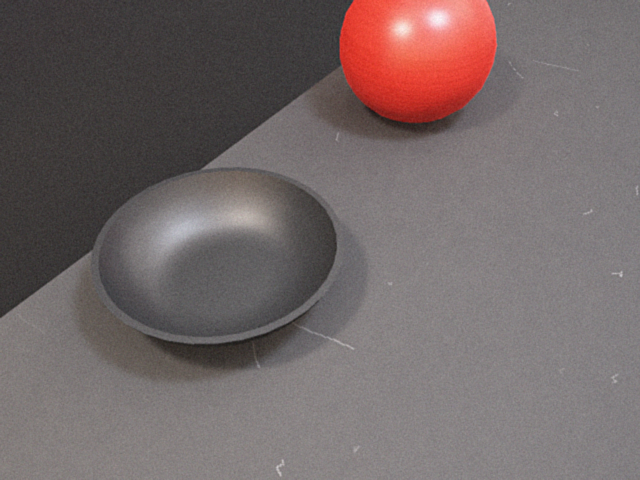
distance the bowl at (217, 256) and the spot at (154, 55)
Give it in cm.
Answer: 24.9
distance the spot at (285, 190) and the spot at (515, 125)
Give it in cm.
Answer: 15.3
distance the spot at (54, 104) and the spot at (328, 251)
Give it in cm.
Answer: 25.1
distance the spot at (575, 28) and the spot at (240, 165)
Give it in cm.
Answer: 27.2
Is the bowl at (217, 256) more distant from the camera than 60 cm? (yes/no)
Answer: No
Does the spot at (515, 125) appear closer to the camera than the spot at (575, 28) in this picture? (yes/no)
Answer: Yes
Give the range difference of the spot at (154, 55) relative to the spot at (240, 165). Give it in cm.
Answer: 13.4
